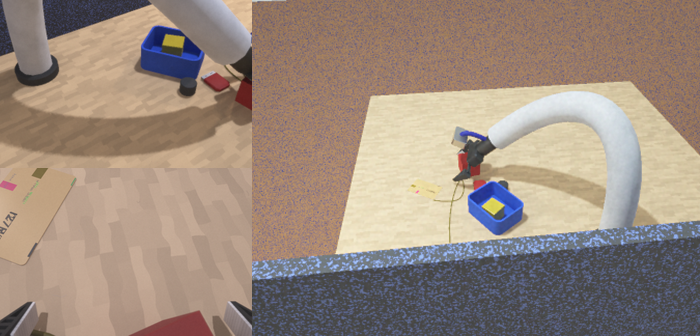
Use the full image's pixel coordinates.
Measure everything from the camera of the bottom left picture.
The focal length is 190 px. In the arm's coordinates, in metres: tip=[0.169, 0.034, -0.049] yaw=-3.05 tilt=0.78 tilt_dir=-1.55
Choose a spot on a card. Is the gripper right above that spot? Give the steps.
Card: at (19, 213)
Spot straight below the gripper: (126, 313)
Error right in the image: about -0.081 m
Error up in the image: about 0.074 m
Image right, in the arm's axes = (cos(yaw), sin(yaw)) = (cos(-3.05), sin(-3.05)) = (-0.996, -0.091)
Image up, in the arm's axes = (-sin(yaw), cos(yaw)) = (0.091, -0.996)
Move = error right * image right + error up * image up = -0.081 * (-0.996, -0.091) + 0.074 * (0.091, -0.996) = (0.087, -0.066) m
Goal = tip + move = (0.169, 0.034) + (0.087, -0.066) = (0.256, -0.032) m
Distance to move = sqrt(0.087^2 + (-0.066)^2) = 0.109 m
Lined up (within 0.02 m)? 0.109 >= 0.02, so no
